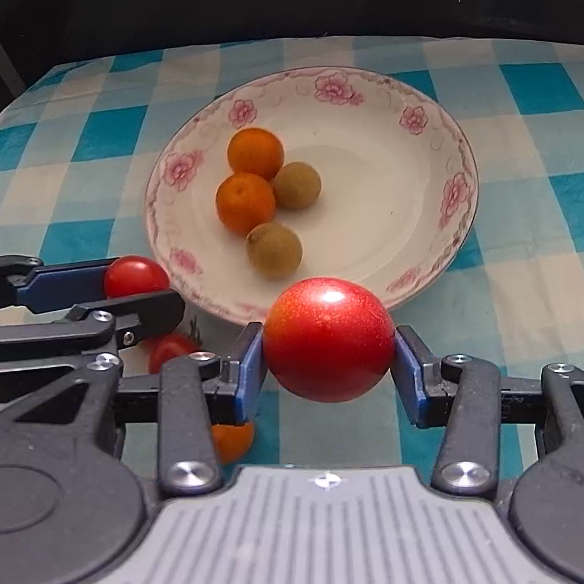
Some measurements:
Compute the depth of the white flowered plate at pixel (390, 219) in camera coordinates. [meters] Its depth is about 0.258 meters.
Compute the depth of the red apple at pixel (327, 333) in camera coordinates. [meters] Its depth is about 0.120 meters.
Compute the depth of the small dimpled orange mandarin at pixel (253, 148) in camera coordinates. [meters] Its depth is about 0.262 meters.
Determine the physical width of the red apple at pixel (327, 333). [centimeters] Approximately 3.6 centimeters.
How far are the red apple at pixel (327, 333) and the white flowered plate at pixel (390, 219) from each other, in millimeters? Looks like 147 millimeters.
